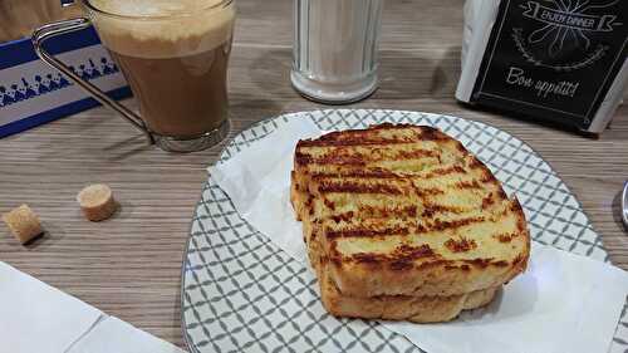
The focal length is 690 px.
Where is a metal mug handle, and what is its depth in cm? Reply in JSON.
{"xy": [74, 77], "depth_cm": 35.6}
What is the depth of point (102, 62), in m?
0.390
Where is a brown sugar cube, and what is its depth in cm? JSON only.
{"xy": [97, 202], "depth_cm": 33.4}
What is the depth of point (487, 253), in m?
0.299
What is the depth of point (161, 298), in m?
0.308
